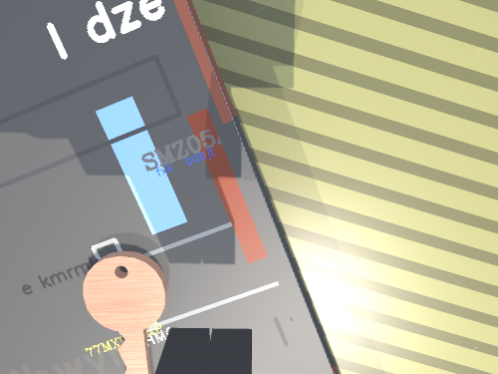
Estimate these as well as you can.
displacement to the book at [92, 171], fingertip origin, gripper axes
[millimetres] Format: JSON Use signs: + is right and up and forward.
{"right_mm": -37, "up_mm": 37, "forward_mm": 28}
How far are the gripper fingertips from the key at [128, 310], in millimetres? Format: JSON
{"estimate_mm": 36}
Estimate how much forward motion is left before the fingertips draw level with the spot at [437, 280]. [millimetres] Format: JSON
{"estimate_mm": 45}
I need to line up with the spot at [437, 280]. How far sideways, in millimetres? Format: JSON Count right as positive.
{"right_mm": 75}
